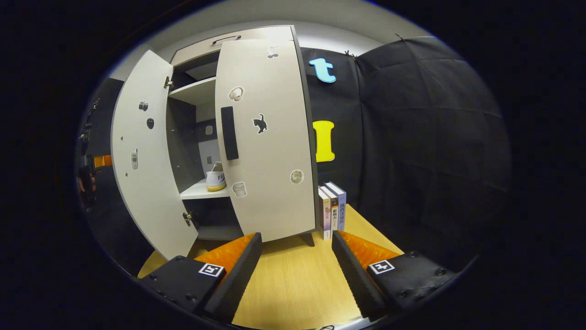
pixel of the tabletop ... column 293, row 275
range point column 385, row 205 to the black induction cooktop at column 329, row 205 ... not in view
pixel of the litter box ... not found
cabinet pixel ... column 201, row 151
